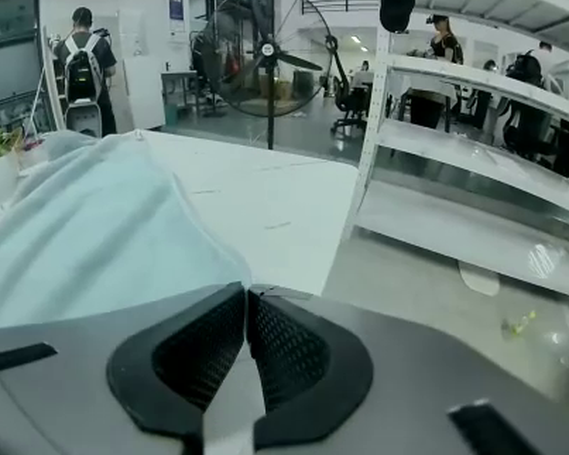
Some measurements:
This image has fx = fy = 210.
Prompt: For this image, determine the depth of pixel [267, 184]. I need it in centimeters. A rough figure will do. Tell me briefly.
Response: Along the camera's viewing axis, pixel [267, 184] is 31 cm out.

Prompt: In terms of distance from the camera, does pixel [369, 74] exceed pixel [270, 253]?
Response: Yes.

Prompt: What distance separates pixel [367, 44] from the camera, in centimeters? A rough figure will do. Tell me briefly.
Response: Pixel [367, 44] is at a depth of 431 cm.

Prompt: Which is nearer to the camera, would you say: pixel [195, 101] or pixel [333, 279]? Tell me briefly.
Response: Comparing pixel [195, 101] and pixel [333, 279], the smaller distance from the camera belongs to pixel [333, 279].

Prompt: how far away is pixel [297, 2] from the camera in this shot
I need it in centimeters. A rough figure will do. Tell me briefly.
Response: The distance between the lens and pixel [297, 2] is 79 cm.

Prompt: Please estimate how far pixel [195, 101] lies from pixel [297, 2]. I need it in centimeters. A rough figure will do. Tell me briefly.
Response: The real-world distance between pixel [195, 101] and pixel [297, 2] is approximately 290 cm.

